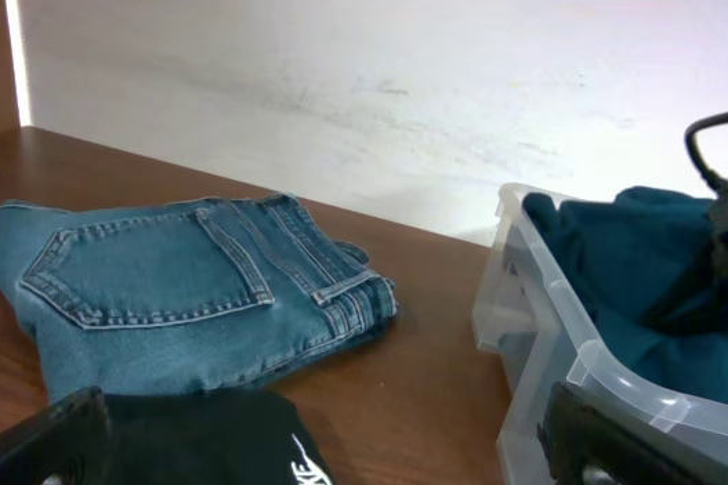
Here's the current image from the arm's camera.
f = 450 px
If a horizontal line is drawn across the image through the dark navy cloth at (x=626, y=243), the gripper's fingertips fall below it.
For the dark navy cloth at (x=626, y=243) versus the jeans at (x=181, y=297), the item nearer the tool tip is the jeans.
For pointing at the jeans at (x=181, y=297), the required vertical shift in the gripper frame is down.
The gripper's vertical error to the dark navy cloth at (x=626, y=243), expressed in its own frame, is 64 mm down.
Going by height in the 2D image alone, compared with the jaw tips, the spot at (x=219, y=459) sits lower.
